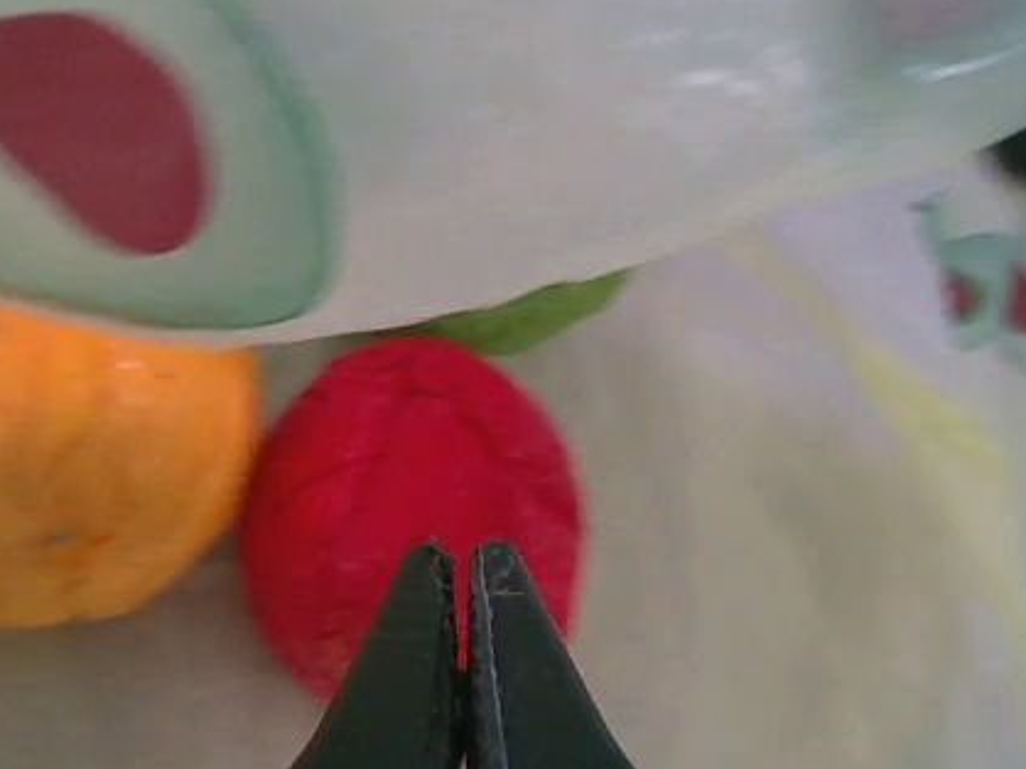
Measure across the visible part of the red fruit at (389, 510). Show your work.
True size ≈ 6.2 cm
Edge pixels: (237, 552), (571, 461)
Size in pixels = √((571 − 237)² + (552 − 461)²) = 346 px
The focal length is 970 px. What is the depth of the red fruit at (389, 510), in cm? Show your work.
Depth = focal length × true size / size in pixels = 970 × 6.2 / 346 = 17.4 cm
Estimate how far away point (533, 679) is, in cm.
6.7
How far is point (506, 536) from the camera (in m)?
0.161
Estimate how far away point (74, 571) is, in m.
0.147
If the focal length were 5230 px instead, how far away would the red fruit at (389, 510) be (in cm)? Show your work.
Depth = focal length × true size / size in pixels = 5230 × 6.2 / 346 = 93.7 cm
